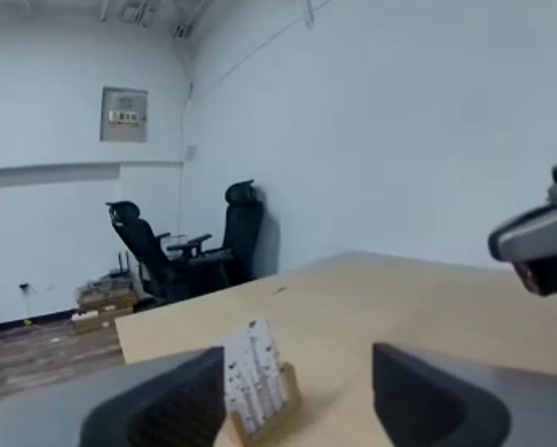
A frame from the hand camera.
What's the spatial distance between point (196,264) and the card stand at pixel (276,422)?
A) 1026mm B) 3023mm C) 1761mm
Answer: A
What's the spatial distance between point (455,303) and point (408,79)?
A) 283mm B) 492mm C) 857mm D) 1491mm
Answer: C
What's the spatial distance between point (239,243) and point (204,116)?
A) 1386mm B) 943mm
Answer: A
